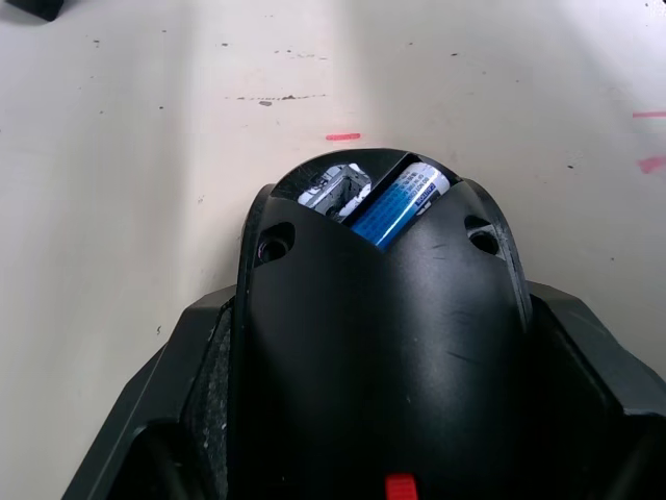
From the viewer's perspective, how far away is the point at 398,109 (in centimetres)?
14.2

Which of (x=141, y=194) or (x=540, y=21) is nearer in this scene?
(x=141, y=194)

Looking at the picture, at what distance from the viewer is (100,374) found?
0.10m

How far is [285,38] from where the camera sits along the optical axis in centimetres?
16.5

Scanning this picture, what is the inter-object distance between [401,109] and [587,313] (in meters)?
0.09

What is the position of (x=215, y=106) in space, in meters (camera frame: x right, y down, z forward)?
(-0.042, -0.051, 0.147)

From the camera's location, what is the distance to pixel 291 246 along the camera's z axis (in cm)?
8.5

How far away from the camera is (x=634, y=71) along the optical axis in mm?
148

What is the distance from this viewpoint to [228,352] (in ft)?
0.24

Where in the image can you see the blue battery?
[400, 203]

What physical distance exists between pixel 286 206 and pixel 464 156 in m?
0.07

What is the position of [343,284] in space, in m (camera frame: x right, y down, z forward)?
(0.002, 0.007, 0.077)

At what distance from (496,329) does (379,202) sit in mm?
36

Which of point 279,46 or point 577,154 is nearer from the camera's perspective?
point 577,154

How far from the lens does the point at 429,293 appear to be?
7.6cm

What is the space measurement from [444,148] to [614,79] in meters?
0.07

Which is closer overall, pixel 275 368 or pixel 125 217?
pixel 275 368

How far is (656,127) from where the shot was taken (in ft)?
0.44
